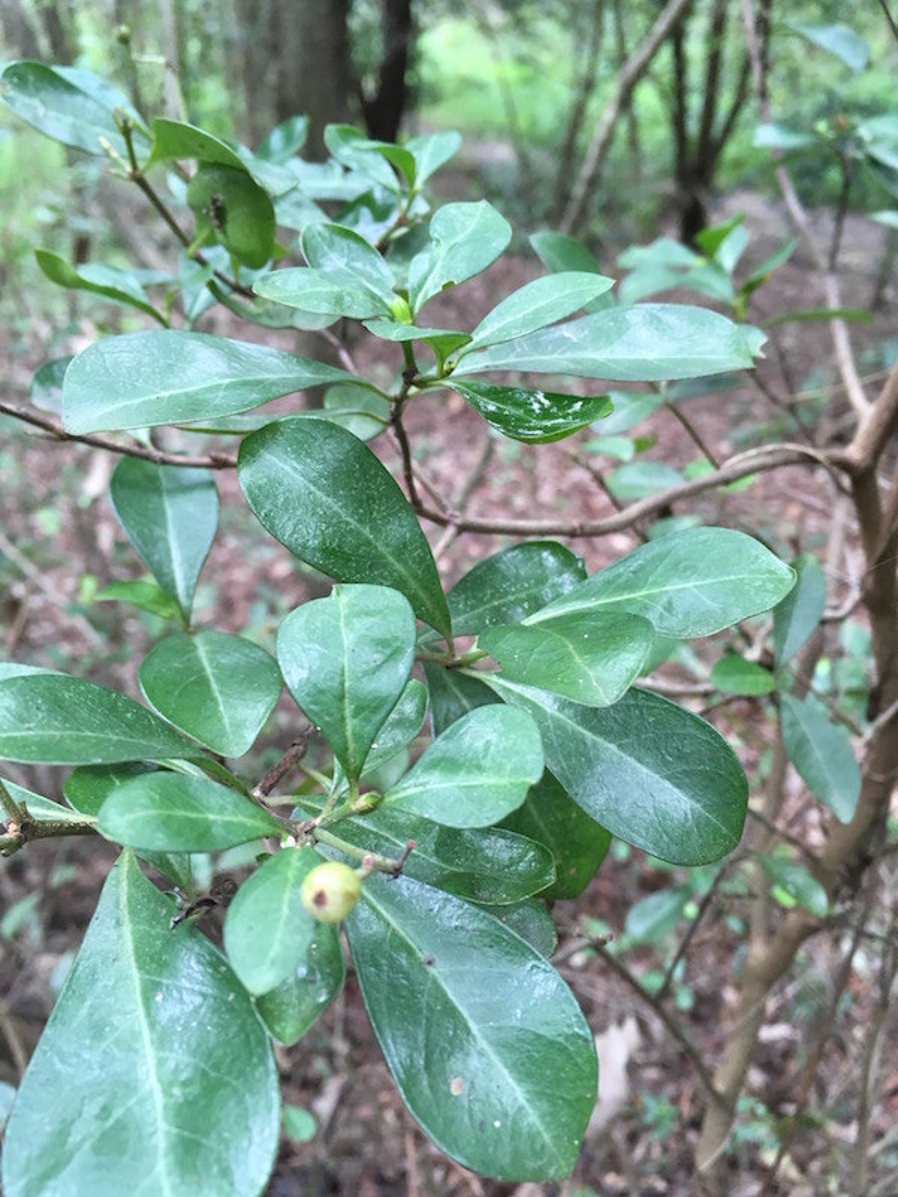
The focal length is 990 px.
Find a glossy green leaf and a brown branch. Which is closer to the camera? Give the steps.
Glossy green leaf: pixel (475, 1033), depth: about 22.7 cm
Brown branch: pixel (648, 503), depth: about 35.6 cm
Comparison: 22.7 < 35.6
Closer to the camera: glossy green leaf
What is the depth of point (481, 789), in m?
0.215
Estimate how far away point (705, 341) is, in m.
0.268
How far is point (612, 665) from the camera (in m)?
0.225
